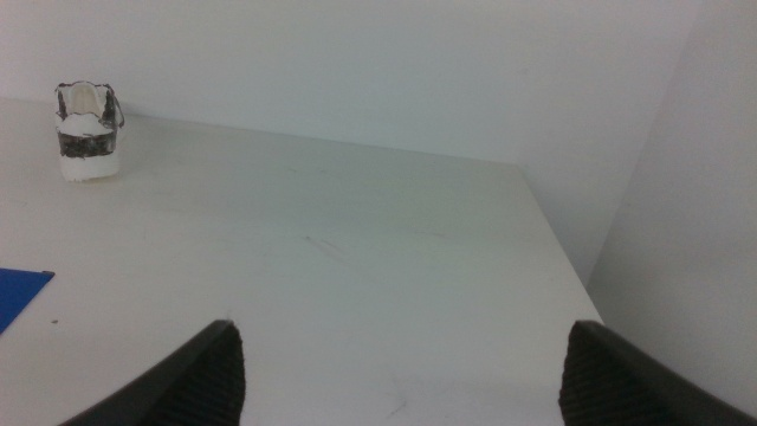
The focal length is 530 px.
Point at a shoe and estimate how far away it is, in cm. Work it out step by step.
Pixel: (86, 130)
Edges: (89, 82), (92, 178)
Apparent size = √((92 − 89)² + (178 − 82)²) = 96 px
Real size ≈ 8.5 cm
Depth = focal length × real size / apparent size = 530 × 8.5 / 96 = 46.9 cm
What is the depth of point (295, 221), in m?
0.47
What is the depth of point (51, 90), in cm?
61.7
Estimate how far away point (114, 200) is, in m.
0.46
